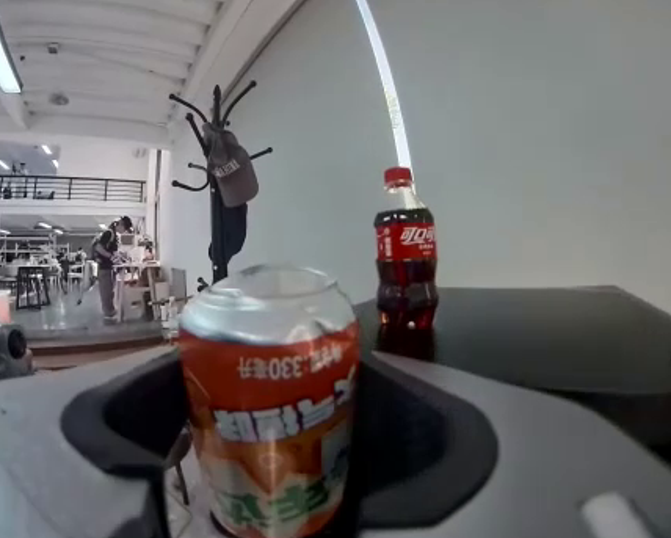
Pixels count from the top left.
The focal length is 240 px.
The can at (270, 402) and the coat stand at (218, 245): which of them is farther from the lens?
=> The coat stand.
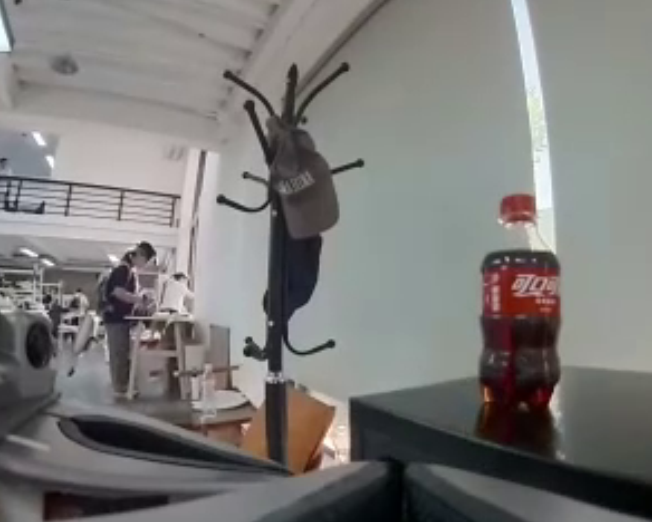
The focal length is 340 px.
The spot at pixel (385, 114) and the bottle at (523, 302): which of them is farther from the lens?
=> The spot at pixel (385, 114).
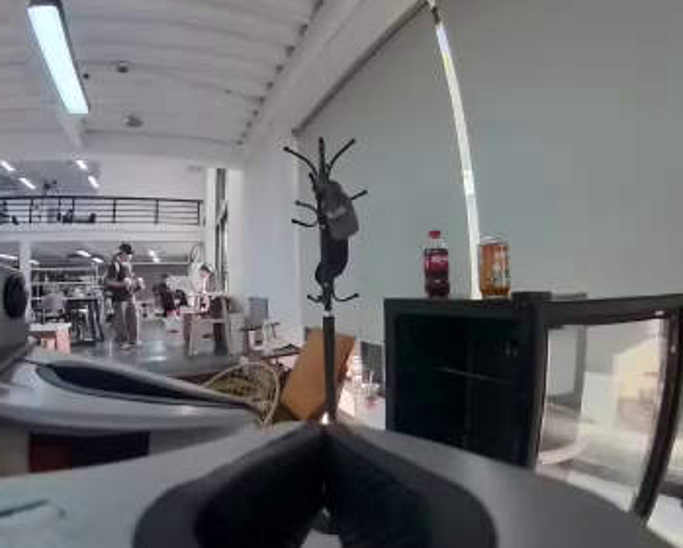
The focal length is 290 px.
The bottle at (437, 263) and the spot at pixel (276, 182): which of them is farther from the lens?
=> The spot at pixel (276, 182).
